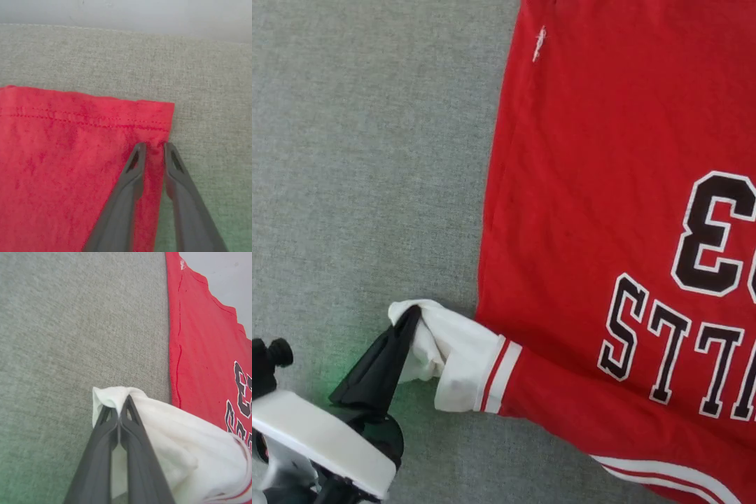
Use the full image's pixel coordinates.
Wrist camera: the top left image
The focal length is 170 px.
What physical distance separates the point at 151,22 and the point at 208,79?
14.2 cm

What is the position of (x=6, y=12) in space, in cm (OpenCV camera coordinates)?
(-15.3, -14.6, 24.0)

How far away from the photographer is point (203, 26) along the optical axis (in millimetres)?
202

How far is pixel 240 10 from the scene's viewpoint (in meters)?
0.175

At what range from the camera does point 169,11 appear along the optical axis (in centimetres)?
19.8

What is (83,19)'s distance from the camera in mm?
229

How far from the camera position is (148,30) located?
0.223 meters

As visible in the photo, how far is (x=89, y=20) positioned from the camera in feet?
0.748

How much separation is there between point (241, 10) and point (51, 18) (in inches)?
9.23

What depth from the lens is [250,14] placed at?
0.177m

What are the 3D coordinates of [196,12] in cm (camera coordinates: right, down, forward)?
(8.2, -13.5, 19.0)

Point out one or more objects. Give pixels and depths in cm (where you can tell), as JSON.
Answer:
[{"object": "stitched hem", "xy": [71, 117]}, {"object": "pale wall", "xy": [156, 13], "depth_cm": 20.3}]

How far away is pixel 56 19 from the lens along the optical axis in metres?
0.235
